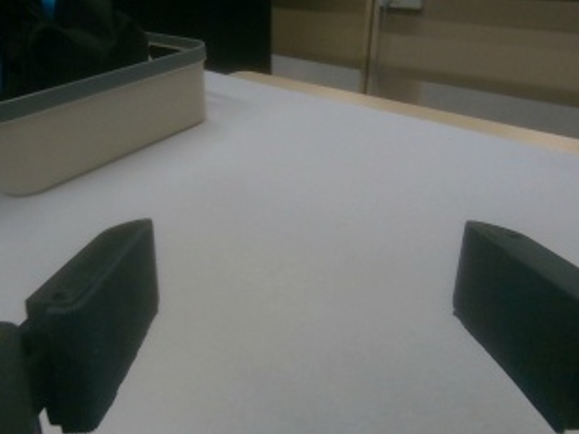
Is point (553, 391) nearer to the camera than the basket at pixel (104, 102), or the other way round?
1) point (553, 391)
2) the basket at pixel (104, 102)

1) point (553, 391)

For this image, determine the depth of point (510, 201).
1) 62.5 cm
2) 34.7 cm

2) 34.7 cm

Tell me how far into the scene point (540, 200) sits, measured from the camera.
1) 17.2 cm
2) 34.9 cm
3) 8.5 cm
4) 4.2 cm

2) 34.9 cm

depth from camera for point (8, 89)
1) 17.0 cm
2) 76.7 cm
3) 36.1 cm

3) 36.1 cm

